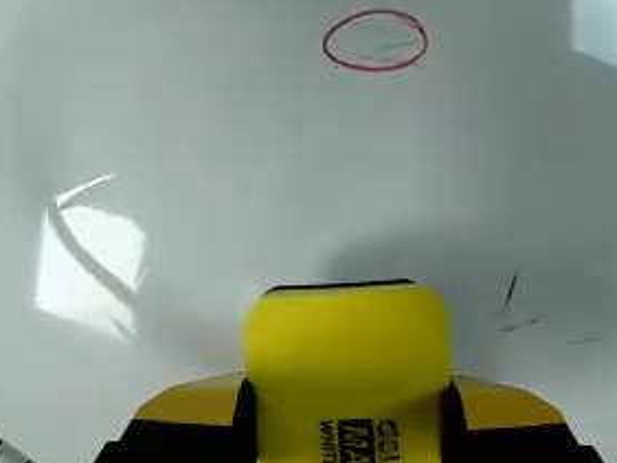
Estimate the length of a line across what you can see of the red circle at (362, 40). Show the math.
Real span ≈ 4.1 cm
Edge pixels: (323, 40), (429, 40)
Apparent span = 429 − 323 = 106 px
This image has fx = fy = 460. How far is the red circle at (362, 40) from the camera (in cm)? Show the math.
Depth = focal length × real span ÷ apparent span = 460 × 4.1 ÷ 106 = 17.8 cm
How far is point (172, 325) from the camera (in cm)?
16.0
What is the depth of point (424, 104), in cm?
17.3
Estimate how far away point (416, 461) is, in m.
0.091
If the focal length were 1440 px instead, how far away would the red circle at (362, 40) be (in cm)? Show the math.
Depth = focal length × real span ÷ apparent span = 1440 × 4.1 ÷ 106 = 55.7 cm
